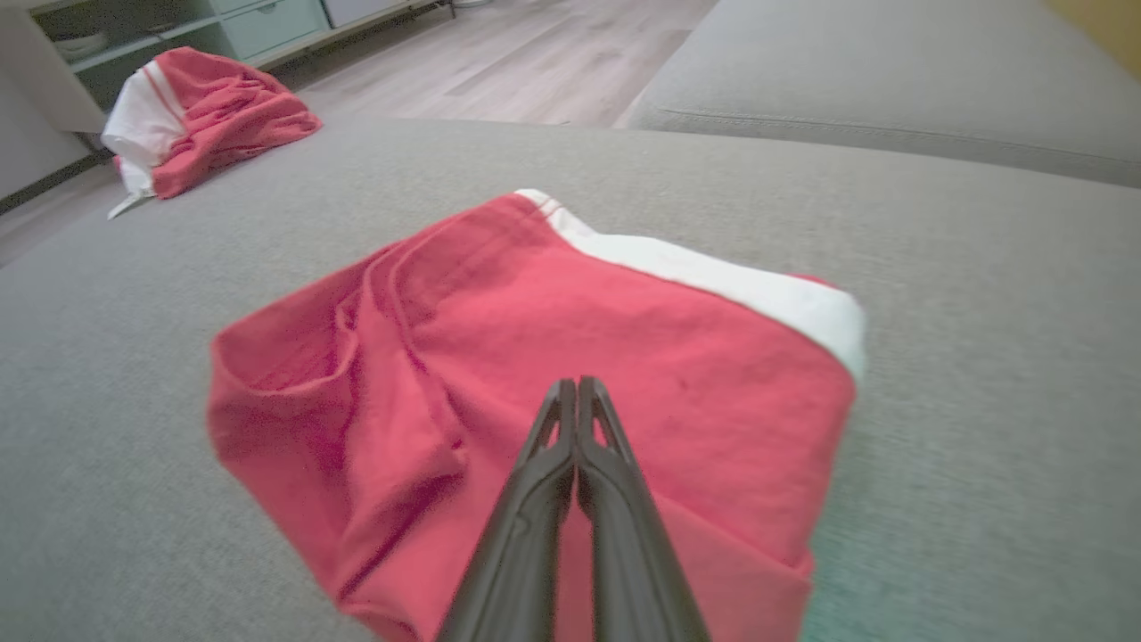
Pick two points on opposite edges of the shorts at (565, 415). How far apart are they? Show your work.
Physical span ≈ 17.7 cm
Edges: (207, 415), (847, 415)
Span in pixels = 847 - 207 = 640 px
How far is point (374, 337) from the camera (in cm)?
13.4
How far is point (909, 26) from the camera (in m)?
0.52
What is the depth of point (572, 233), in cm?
17.4
